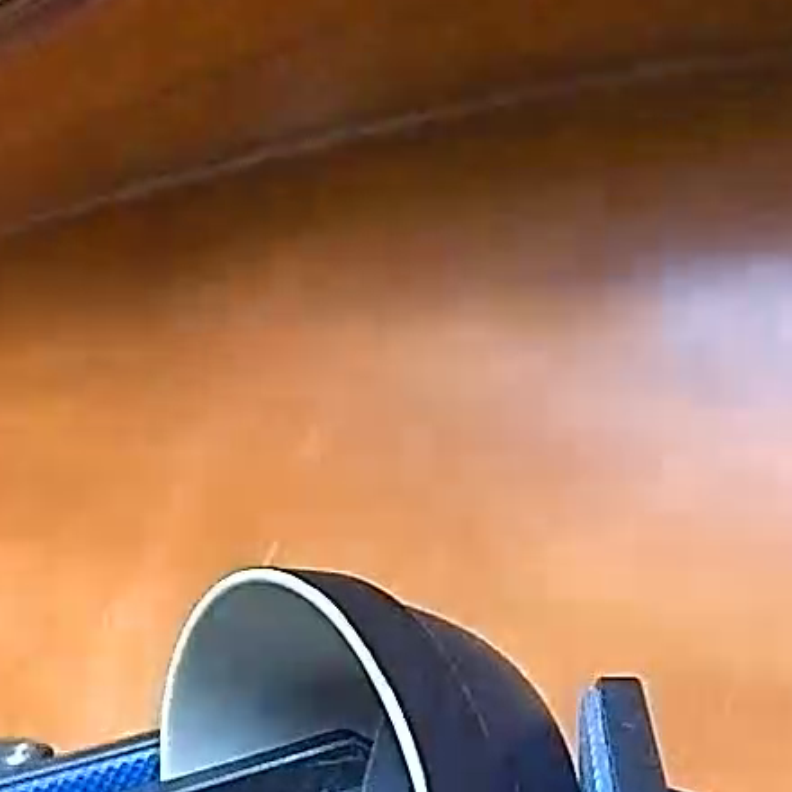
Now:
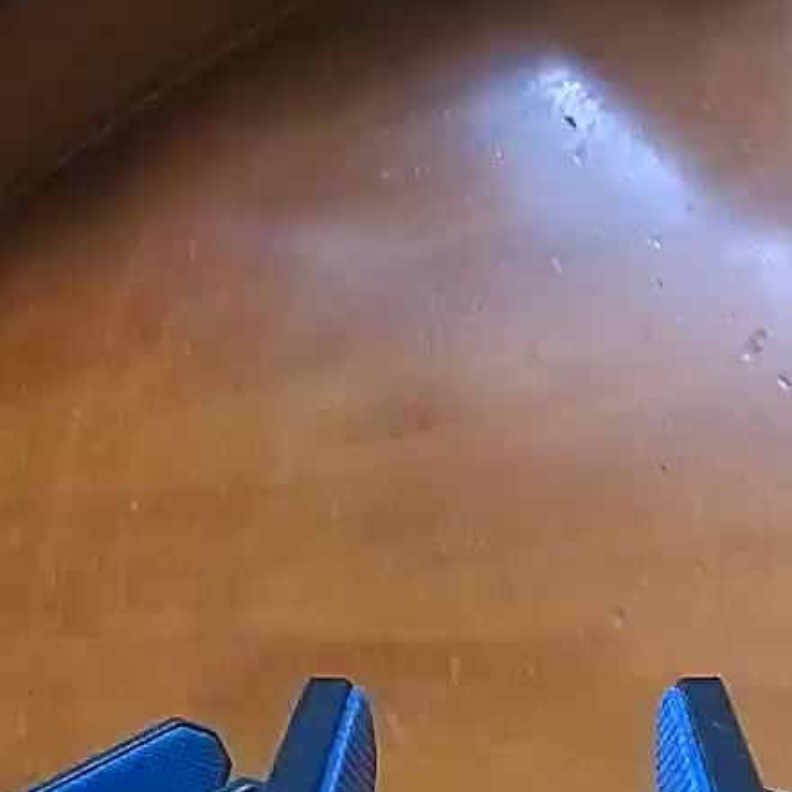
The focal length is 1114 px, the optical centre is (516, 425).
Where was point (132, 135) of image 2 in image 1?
[216, 196]
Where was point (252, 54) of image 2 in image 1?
[417, 146]
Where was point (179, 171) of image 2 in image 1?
[289, 289]
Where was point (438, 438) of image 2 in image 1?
out of view
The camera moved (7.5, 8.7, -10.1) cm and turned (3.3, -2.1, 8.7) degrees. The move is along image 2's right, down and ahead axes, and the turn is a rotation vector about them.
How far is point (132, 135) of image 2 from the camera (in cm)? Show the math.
Match in image 1: (216, 196)
Lens distortion: too large to triangulate
Depth by eye: about 45.6 cm
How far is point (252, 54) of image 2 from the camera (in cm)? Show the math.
Match in image 1: (417, 146)
Lens distortion: too large to triangulate
Depth by eye: about 40.1 cm
